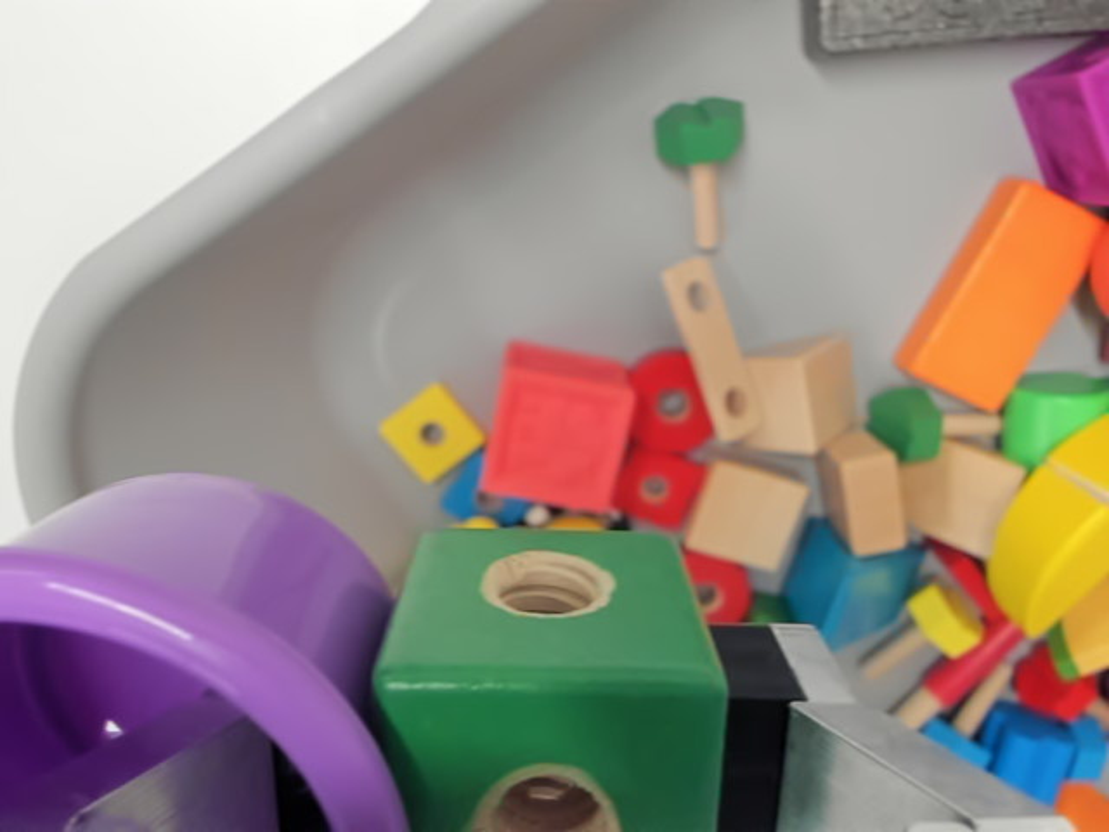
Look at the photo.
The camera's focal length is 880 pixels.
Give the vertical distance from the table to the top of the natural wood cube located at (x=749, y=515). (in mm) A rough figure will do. 18 mm.
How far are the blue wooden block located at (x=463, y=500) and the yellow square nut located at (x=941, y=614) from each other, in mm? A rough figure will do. 230 mm.
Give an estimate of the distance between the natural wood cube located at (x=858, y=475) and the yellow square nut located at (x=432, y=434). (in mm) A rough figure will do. 190 mm.
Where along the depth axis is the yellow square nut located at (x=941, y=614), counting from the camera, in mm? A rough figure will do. 412 mm.
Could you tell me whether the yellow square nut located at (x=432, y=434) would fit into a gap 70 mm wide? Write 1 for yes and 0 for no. 1
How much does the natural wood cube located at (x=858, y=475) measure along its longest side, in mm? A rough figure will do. 55 mm.
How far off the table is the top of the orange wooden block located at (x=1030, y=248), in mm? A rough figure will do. 23 mm.
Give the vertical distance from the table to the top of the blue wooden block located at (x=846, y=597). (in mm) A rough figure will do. 54 mm.
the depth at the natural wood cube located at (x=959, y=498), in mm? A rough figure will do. 400 mm.
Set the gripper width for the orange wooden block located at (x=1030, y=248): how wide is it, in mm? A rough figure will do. 50 mm.
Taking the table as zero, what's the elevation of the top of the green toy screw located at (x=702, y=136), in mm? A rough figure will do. 30 mm.
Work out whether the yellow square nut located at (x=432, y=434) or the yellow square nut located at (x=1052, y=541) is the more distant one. The yellow square nut located at (x=432, y=434).
